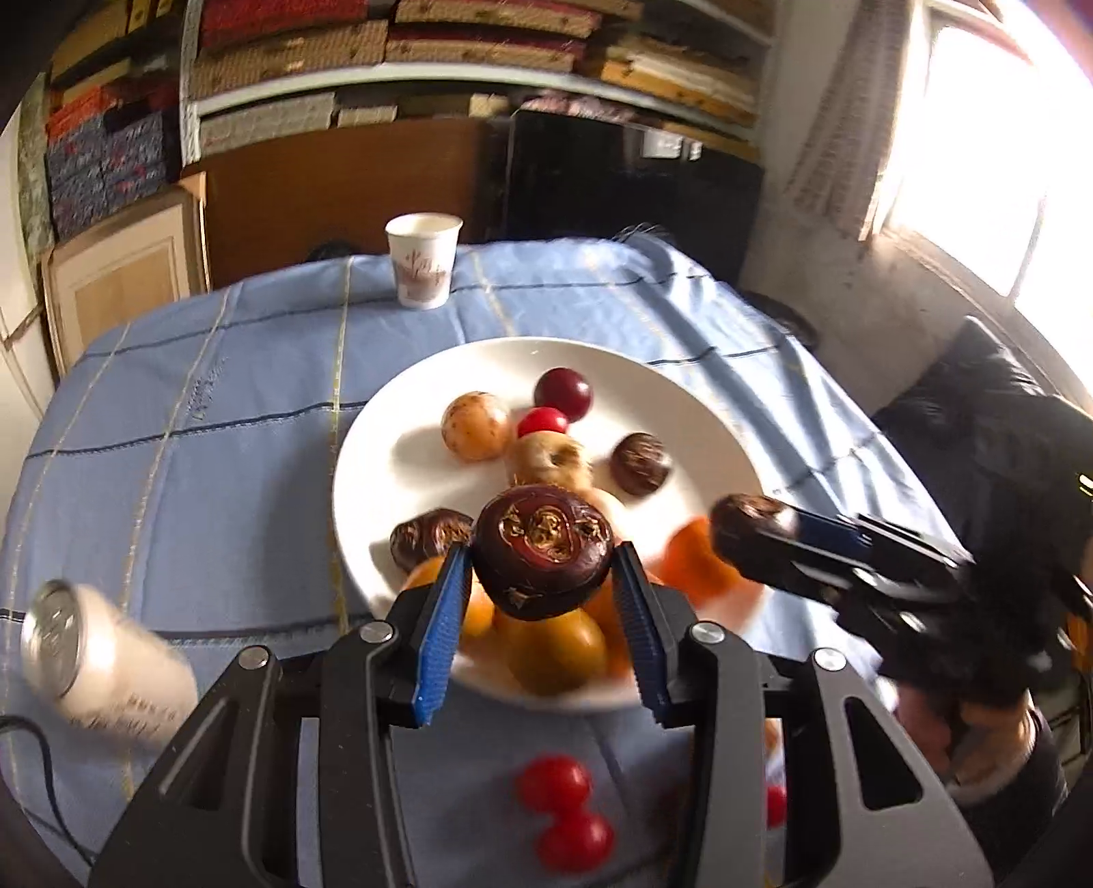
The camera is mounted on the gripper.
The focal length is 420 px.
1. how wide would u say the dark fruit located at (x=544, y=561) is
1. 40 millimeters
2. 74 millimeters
1. 40 millimeters
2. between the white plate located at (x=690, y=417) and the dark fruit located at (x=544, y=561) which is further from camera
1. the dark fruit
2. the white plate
2. the white plate
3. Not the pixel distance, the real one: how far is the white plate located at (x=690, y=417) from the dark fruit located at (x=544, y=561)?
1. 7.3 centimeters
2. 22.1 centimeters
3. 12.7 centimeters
2. 22.1 centimeters
